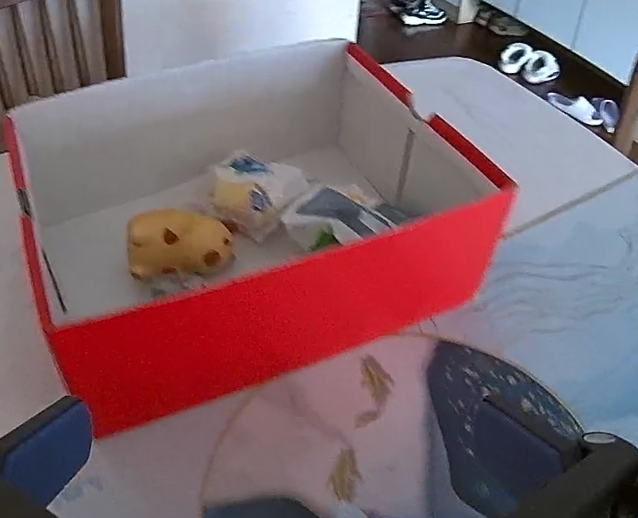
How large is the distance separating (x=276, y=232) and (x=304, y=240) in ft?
0.158

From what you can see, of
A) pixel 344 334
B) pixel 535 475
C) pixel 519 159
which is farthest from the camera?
pixel 519 159

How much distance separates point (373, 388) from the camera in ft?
1.190

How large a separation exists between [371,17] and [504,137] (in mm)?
2310

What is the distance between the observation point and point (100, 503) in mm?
291

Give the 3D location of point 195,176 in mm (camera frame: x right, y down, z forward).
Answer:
(-101, -68, 480)

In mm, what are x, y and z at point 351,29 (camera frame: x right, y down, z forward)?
(85, -573, 1412)

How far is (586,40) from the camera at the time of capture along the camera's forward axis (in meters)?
2.090

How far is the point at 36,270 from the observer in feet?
0.889

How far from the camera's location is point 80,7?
0.979m

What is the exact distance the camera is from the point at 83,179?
1.406ft

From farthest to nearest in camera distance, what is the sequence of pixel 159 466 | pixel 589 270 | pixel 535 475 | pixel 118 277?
pixel 589 270, pixel 118 277, pixel 159 466, pixel 535 475

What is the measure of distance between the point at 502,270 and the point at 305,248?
0.156 m

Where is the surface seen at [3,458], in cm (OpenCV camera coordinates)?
(-5.5, 3.5, 9.0)

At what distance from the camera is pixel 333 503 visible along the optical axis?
0.307 meters

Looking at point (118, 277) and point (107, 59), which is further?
point (107, 59)

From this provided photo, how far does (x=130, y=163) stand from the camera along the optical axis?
1.443ft

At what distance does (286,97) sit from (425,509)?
0.328m

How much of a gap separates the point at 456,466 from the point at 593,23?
222.4 cm

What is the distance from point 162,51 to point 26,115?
0.893 m

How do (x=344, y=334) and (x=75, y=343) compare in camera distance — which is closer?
(x=75, y=343)

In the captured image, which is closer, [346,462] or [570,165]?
[346,462]

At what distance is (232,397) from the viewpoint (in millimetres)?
350
